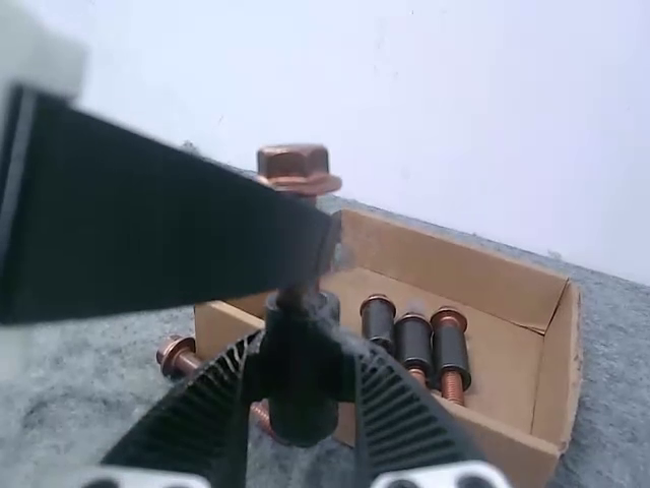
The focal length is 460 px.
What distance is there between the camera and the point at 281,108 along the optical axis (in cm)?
49.3

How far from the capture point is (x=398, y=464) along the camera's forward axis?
0.077 m

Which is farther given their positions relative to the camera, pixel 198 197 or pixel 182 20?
pixel 182 20

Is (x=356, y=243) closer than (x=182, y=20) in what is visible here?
Yes

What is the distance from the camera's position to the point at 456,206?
1.477 feet

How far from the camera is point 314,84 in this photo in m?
0.469

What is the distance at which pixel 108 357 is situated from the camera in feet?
0.717

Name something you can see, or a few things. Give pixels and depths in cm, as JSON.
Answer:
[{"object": "sleeve", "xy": [302, 400], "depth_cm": 10.9}]

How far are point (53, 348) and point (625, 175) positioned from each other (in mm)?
422

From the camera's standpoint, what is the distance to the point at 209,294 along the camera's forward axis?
0.073 metres

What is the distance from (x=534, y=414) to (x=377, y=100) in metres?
0.321

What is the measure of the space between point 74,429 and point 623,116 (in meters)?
0.420

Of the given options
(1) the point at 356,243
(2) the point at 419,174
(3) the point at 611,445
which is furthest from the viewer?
(2) the point at 419,174

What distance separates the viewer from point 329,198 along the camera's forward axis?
48.6cm

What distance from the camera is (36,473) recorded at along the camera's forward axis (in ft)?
0.524

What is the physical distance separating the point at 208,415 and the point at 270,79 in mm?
453

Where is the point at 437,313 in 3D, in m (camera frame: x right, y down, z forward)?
(0.059, 0.040, 0.264)

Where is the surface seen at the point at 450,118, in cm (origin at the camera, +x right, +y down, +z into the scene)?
(10.7, -11.7, 42.4)
